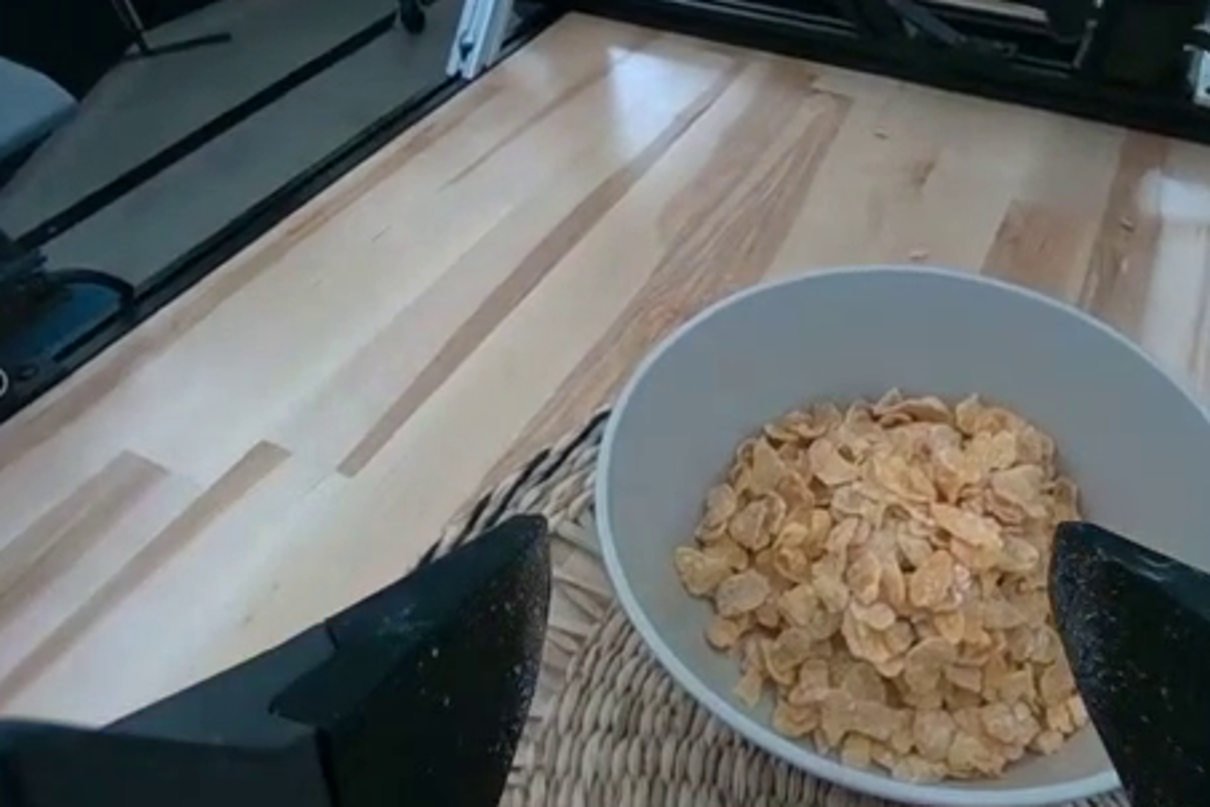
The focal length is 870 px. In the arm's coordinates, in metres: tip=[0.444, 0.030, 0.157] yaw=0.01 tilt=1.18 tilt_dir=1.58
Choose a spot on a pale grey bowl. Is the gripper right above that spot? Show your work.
Pale grey bowl: at (933, 551)
Going straight down, the gripper lands: below the image
Offset right in the image ≈ 0.049 m
Offset up in the image ≈ 0.082 m
Image right, in the arm's axes = (cos(yaw), sin(yaw)) = (cos(0.01), sin(0.01)) = (1.000, 0.010)
Image up, in the arm's axes = (-sin(yaw), cos(yaw)) = (-0.010, 1.000)
Move = offset right × image right + offset up × image up = 0.049 × (1.000, 0.010) + 0.082 × (-0.010, 1.000) = (0.048, 0.082) m
Goal = tip + move = (0.444, 0.030) + (0.048, 0.082) = (0.492, 0.112) m
Distance to move = √(0.048² + 0.082²) = 0.095 m
Lined up (within 0.02 m)? 0.095 ≥ 0.02, so no
